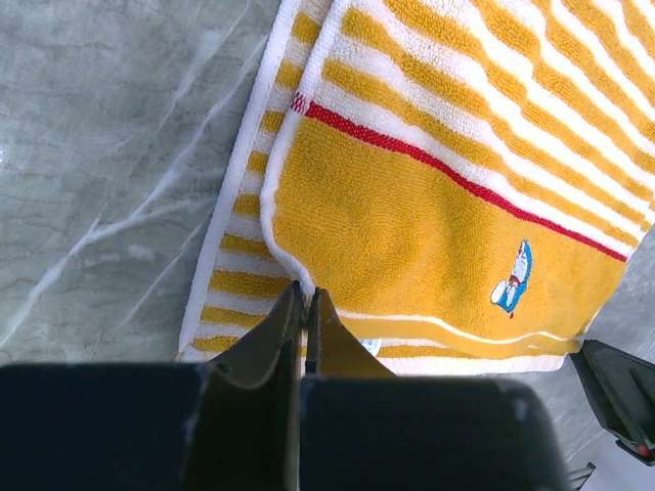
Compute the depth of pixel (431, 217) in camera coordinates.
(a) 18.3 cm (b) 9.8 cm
(a) 18.3 cm
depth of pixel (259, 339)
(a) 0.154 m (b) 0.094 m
(b) 0.094 m
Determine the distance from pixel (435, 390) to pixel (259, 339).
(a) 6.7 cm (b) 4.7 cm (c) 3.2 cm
(a) 6.7 cm
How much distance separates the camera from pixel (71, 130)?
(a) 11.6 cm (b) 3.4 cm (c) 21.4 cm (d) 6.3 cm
(a) 11.6 cm
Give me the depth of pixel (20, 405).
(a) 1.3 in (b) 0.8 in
(a) 1.3 in
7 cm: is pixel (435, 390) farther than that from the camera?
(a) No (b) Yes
(a) No
